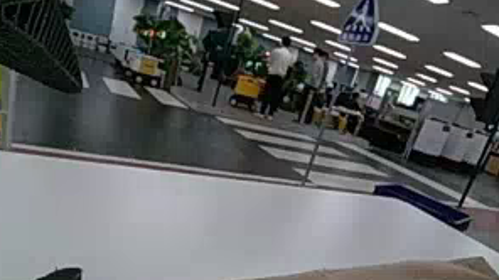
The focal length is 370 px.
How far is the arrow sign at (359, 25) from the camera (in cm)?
344.5
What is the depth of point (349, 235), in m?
0.695
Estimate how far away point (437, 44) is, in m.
6.422
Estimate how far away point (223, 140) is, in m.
5.164
